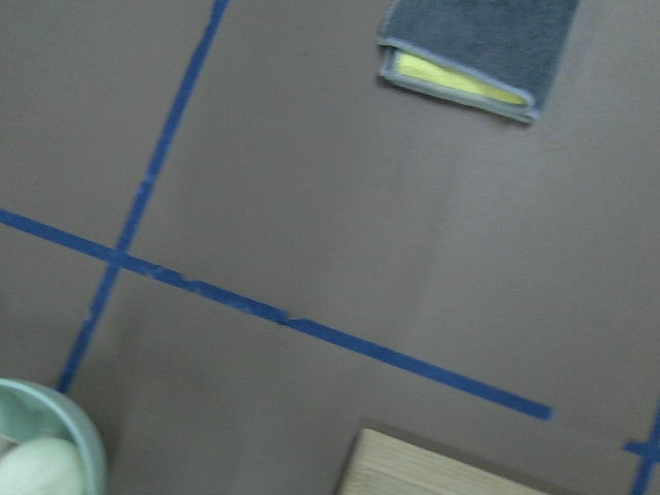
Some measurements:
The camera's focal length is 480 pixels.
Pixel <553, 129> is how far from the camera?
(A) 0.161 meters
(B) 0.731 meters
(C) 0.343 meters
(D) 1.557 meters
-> C
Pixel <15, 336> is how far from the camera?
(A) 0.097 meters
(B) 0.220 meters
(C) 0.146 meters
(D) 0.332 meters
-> D
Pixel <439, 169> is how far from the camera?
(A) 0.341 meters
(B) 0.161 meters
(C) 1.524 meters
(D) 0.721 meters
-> A
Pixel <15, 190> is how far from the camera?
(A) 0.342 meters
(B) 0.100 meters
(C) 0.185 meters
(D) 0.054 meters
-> A
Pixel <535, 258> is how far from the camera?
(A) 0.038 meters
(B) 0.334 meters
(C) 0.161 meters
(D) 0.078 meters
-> B
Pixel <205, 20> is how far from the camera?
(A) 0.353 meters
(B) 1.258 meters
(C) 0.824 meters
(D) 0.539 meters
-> A
